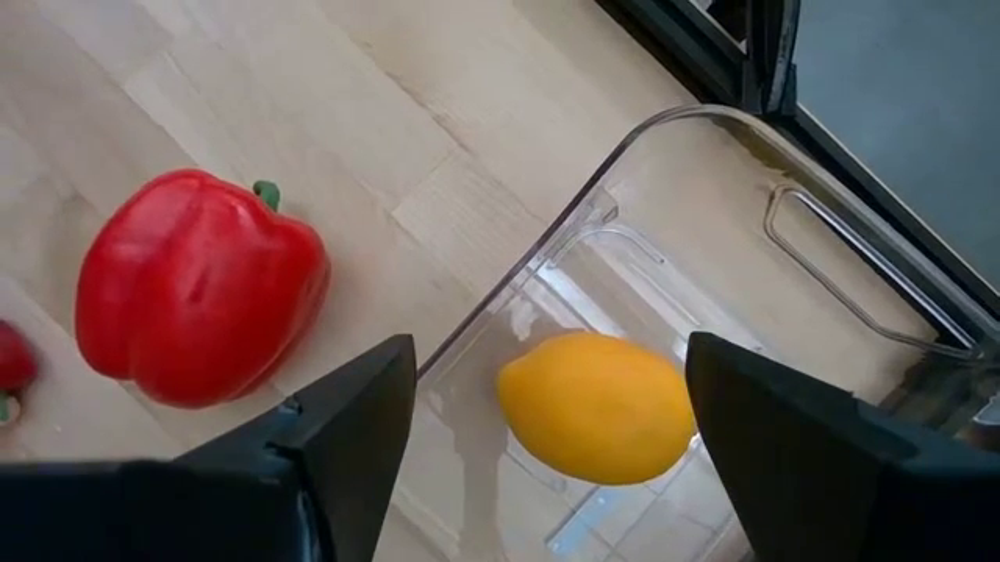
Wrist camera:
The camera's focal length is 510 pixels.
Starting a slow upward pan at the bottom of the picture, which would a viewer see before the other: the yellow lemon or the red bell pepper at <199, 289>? the yellow lemon
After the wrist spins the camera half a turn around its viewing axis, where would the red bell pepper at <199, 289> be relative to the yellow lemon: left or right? right
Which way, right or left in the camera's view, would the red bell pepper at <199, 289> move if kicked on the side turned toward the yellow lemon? left
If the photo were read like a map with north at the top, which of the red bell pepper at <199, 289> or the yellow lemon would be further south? the yellow lemon
